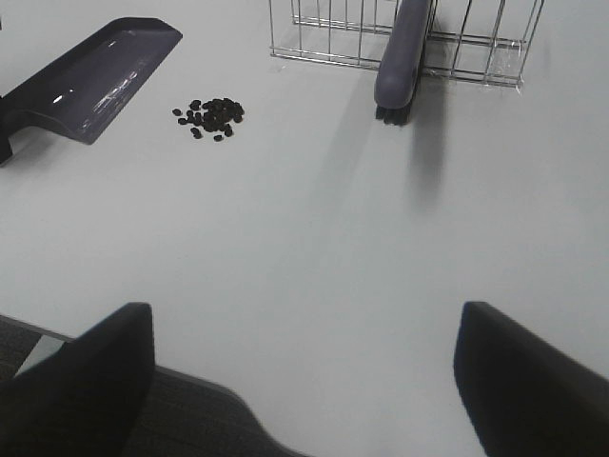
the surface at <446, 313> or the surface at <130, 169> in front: the surface at <446, 313>
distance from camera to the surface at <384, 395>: 0.331 meters
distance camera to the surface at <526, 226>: 0.417 meters
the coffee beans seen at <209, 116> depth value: 0.525 meters
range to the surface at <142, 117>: 0.531 meters
